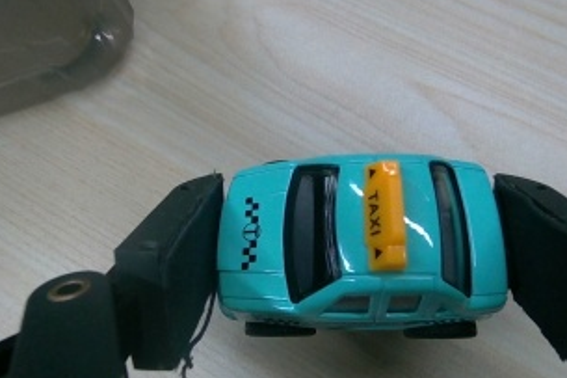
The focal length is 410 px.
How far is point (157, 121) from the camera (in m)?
0.149
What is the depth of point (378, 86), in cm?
15.2
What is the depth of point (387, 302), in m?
0.067
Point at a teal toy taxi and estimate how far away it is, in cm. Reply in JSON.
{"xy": [359, 248], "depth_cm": 6.7}
